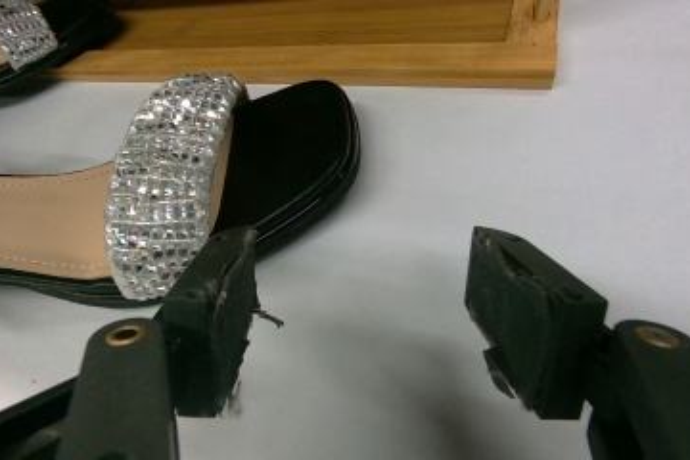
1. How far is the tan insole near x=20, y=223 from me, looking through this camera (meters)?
0.156 m
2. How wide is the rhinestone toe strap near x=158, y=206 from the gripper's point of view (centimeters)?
3.0 cm
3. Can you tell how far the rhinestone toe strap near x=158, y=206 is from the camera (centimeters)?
12.3 cm
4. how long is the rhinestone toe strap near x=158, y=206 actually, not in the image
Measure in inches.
3.3 in
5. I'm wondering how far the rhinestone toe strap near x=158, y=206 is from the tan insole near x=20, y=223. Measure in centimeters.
7.3 cm
